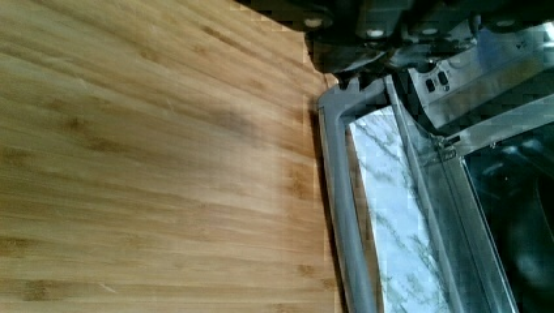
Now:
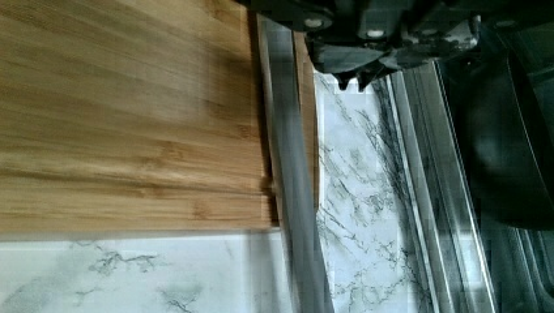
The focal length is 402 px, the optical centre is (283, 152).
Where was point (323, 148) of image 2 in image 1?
[384, 277]
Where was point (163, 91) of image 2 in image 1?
[276, 267]
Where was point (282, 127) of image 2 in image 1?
[355, 279]
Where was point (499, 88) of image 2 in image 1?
[532, 212]
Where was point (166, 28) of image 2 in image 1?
[273, 218]
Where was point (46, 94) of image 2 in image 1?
[215, 287]
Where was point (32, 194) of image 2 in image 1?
out of view
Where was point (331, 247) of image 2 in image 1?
out of view
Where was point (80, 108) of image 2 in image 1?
[232, 292]
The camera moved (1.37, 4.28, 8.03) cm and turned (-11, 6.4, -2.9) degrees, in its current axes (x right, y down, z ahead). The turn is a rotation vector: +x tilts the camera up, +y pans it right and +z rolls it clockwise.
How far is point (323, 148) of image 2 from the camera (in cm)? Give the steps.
In image 1: (384, 277)
Lens distortion: small
With the camera's turn undone = (384, 277) rotated by (11, -6.4, 2.9) degrees = (330, 198)
Disparity in y = 198 − 148 = 50 px
Pixels from centre = 198 − 152 = 46 px
Depth = (focal length × move down − pixels from centre × move ahead) / disparity = (402 × 4.28 − 46 × 8.03) / 50 = (1720.56 − 369.38) / 50 = 1351.18 / 50 = 27.0 cm
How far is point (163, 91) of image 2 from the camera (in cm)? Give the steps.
In image 1: (276, 267)
Lens distortion: small
With the camera's turn undone = (276, 267) rotated by (11, -6.4, 2.9) degrees = (228, 186)
Disparity in y = 186 − 91 = 95 px
Pixels from centre = 186 − 152 = 34 px
Depth = (focal length × move down − pixels from centre × move ahead) / disparity = (402 × 4.28 − 34 × 8.03) / 95 = (1720.56 − 273.02) / 95 = 1447.54 / 95 = 15.2 cm
